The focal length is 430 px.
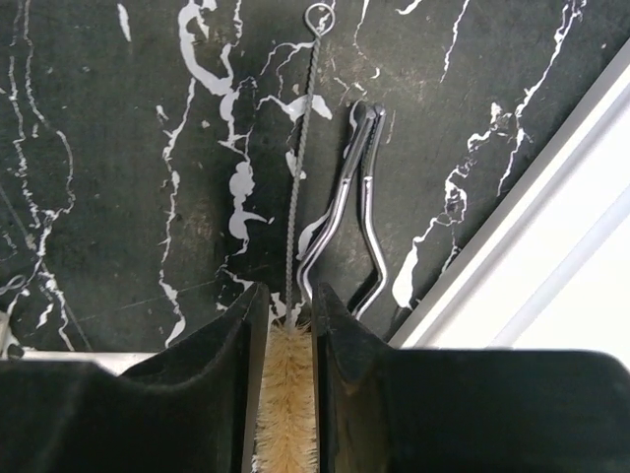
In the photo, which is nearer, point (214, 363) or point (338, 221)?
point (214, 363)

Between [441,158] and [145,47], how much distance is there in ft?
0.348

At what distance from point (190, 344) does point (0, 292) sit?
0.355 feet

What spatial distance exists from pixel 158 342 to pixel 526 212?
150 mm

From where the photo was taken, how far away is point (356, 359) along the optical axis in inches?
3.09

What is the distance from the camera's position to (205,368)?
73mm

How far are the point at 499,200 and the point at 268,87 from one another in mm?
95

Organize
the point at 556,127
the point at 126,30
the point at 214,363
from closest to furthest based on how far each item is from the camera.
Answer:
the point at 214,363 < the point at 126,30 < the point at 556,127

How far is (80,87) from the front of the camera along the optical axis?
0.135 meters

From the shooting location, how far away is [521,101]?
0.151 m

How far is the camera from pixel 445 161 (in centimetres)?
15.6

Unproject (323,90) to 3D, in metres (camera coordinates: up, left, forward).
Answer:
(0.049, -0.003, 0.143)

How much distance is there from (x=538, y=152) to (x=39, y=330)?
0.663 feet

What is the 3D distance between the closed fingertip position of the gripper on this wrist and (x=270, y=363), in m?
0.033

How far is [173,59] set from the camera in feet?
0.444

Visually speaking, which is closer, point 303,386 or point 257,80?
point 257,80

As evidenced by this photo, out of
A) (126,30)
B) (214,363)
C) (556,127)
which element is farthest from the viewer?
(556,127)

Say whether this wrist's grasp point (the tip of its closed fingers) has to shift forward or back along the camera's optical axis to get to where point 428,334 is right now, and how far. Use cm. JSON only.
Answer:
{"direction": "forward", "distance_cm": 2.2}

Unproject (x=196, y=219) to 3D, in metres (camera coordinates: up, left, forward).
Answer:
(0.006, 0.043, 0.154)

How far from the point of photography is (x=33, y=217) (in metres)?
0.148

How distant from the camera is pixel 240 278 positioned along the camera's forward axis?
16.4 cm

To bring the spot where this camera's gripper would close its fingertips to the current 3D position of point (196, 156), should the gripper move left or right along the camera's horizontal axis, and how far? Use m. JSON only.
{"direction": "left", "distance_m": 0.031}

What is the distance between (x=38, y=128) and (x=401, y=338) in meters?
0.153

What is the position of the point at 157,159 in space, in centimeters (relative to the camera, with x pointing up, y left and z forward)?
(2.7, 5.4, 14.6)

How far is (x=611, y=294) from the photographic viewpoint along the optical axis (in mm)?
166

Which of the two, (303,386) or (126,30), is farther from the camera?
(303,386)

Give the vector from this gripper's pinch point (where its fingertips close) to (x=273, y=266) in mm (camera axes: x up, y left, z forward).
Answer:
(8, 6, 15)
